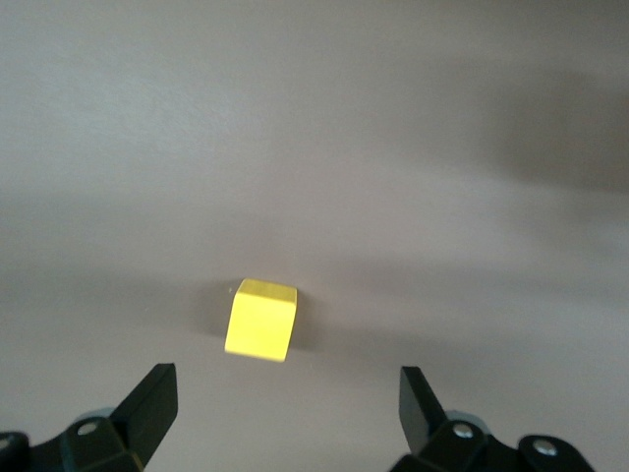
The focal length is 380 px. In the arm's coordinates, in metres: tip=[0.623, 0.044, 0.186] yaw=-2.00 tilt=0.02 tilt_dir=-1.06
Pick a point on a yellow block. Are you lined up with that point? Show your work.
Yellow block: pixel (265, 305)
Spot straight below the gripper: (300, 282)
Error right in the image ≈ -0.027 m
Error up in the image ≈ -0.009 m
Image right, in the arm's axes = (cos(yaw), sin(yaw)) = (cos(-2.00), sin(-2.00)) = (-0.416, -0.909)
Image up, in the arm's axes = (-sin(yaw), cos(yaw)) = (0.909, -0.416)
Move = error right × image right + error up × image up = -0.027 × (-0.416, -0.909) + (-0.009) × (0.909, -0.416) = (0.003, 0.028) m
Goal = tip + move = (0.623, 0.044) + (0.003, 0.028) = (0.626, 0.072) m
Length of the move = √(0.003² + 0.028²) = 0.028 m
Lined up (within 0.02 m)? 0.028 ≥ 0.02, so no
